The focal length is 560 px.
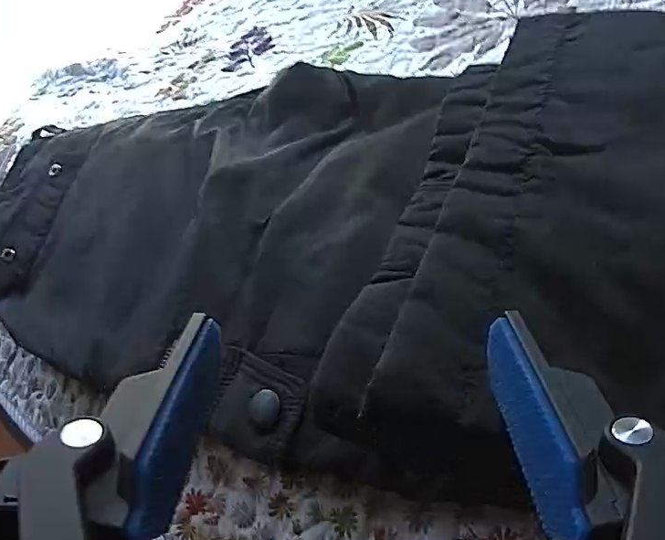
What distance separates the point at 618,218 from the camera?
0.155 metres

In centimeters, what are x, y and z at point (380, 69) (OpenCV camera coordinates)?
(3.5, -14.8, 39.9)

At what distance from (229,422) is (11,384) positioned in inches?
10.42

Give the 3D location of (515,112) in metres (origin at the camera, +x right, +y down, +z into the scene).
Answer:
(0.069, -0.058, 0.198)

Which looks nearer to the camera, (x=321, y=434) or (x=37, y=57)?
(x=321, y=434)

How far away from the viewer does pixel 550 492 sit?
0.080 meters

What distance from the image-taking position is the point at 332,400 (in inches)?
7.05

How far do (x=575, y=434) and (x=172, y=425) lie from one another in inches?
2.57

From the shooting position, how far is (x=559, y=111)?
0.619 ft

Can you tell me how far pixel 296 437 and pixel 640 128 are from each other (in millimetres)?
164

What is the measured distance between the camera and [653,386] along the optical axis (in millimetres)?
135

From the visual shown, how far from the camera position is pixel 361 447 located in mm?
181

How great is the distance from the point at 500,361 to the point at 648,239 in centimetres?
7.2

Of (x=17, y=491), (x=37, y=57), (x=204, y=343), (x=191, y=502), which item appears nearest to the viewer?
(x=17, y=491)

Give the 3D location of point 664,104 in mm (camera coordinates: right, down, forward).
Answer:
(117, -54, 167)

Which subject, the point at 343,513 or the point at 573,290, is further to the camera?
the point at 343,513

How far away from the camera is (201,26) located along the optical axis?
65.0 centimetres

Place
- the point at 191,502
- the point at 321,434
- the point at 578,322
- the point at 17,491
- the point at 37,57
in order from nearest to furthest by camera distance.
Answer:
the point at 17,491
the point at 578,322
the point at 321,434
the point at 191,502
the point at 37,57

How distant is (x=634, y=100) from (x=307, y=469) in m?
0.181

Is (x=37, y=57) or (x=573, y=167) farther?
(x=37, y=57)

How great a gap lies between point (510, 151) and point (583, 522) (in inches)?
5.79

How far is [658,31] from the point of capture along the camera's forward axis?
0.184 metres

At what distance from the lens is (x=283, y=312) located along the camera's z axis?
0.742ft
